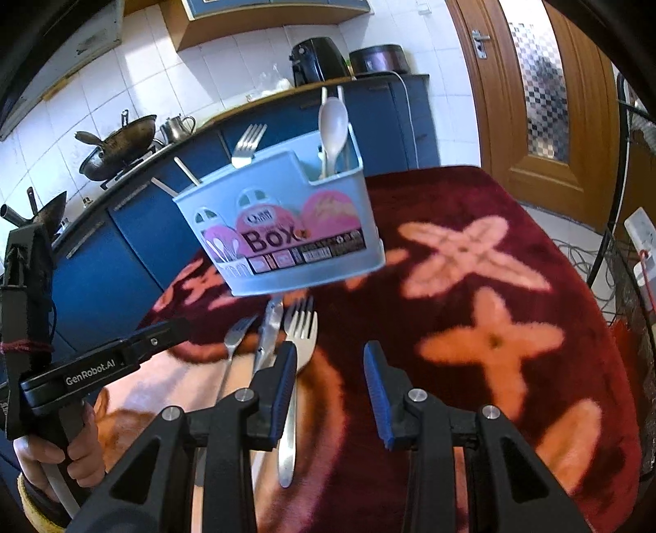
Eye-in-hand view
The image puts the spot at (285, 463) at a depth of 129 mm.
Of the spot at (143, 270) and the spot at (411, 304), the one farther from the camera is the spot at (143, 270).
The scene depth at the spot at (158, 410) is 181 mm.
